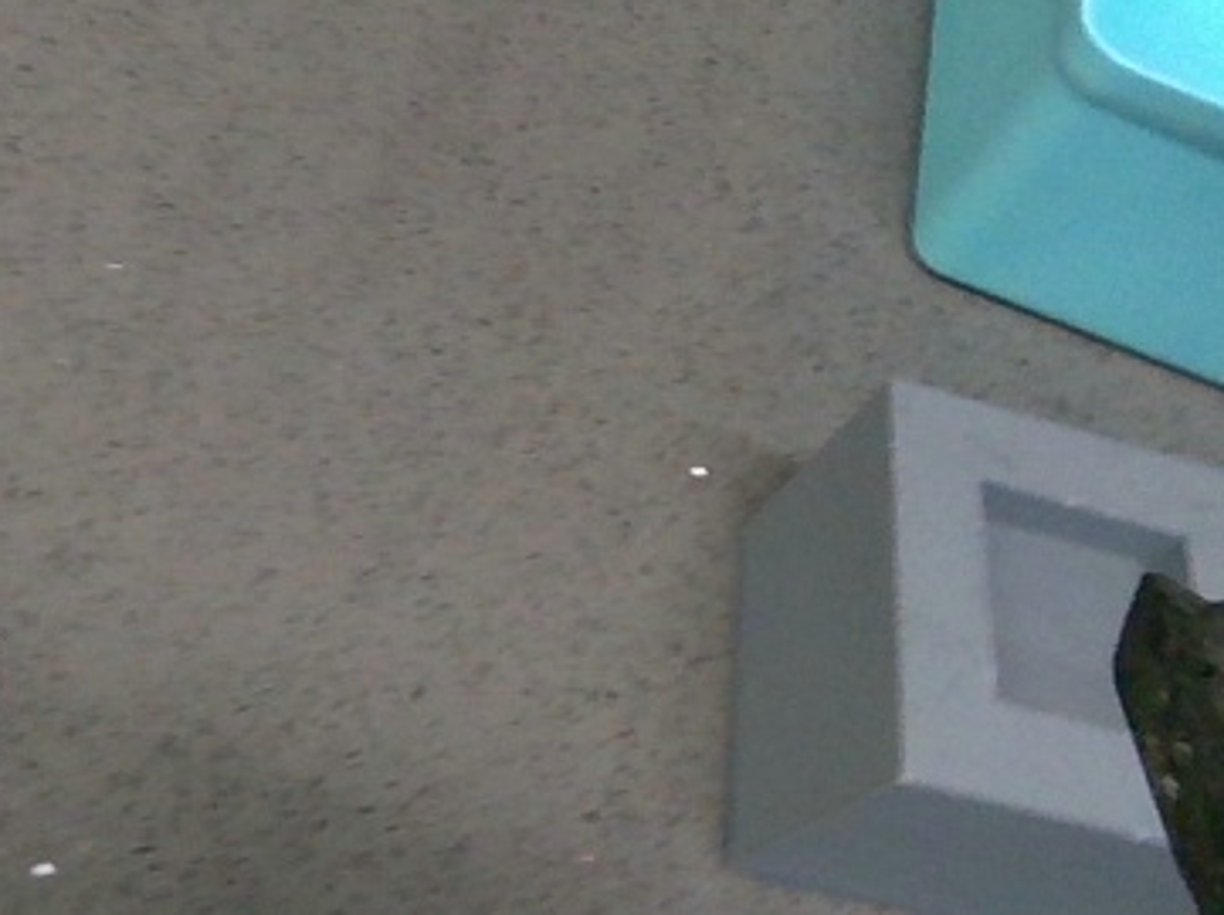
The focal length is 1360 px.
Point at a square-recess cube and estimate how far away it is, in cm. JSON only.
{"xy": [934, 747], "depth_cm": 25.1}
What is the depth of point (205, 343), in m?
0.355
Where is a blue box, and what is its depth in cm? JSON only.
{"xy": [1212, 130], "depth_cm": 34.2}
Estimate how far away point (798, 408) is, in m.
0.386
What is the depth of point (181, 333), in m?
0.355
